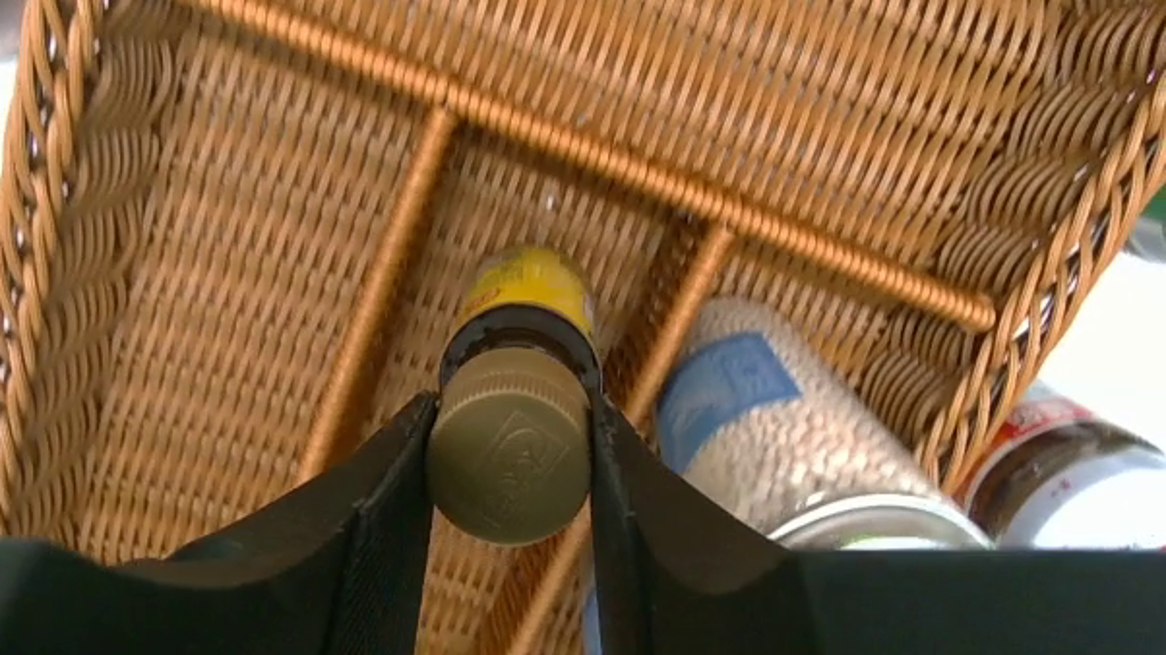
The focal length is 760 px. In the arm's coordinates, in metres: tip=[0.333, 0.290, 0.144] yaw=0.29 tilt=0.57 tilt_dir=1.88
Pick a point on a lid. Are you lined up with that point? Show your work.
Lid: pixel (510, 438)
Spot straight below the gripper: (514, 413)
Offset right in the picture ~ 0.001 m
Offset up in the picture ~ 0.006 m (measured parallel to the ground, though from here the point appears below the landing spot)
Picture right, in the arm's axes = (cos(yaw), sin(yaw)) = (cos(0.29), sin(0.29)) = (0.958, 0.286)
Picture up, in the arm's axes = (-sin(yaw), cos(yaw)) = (-0.286, 0.958)
Move = offset right * picture right + offset up * picture up = 0.001 * (0.958, 0.286) + 0.006 * (-0.286, 0.958) = (-0.001, 0.006) m
Goal = tip + move = (0.333, 0.290) + (-0.001, 0.006) = (0.332, 0.296) m
Length of the move = sqrt((-0.001)**2 + 0.006**2) = 0.006 m
Lined up (within 0.02 m)? 0.006 < 0.02, so yes
